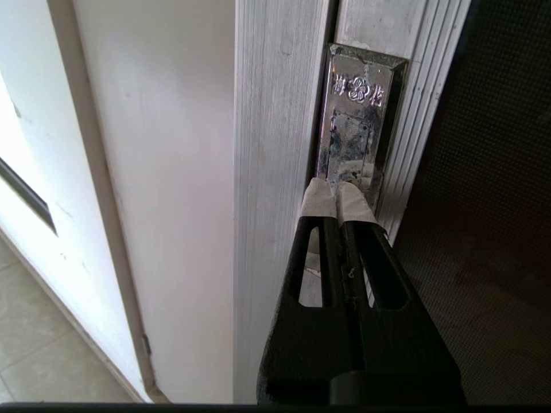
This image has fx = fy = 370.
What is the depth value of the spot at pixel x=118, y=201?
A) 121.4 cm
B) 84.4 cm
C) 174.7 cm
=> B)
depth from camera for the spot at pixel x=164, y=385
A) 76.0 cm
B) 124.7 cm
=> B)
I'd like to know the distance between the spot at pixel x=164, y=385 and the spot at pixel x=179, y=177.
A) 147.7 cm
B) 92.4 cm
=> B)
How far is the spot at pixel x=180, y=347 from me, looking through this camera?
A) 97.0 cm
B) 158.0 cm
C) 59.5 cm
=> A)
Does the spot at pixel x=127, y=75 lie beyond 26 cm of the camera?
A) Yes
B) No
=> A)
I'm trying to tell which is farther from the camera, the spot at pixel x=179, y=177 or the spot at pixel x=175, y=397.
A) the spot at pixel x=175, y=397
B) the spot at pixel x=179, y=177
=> A)
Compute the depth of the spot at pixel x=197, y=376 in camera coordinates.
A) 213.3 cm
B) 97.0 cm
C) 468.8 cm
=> B)
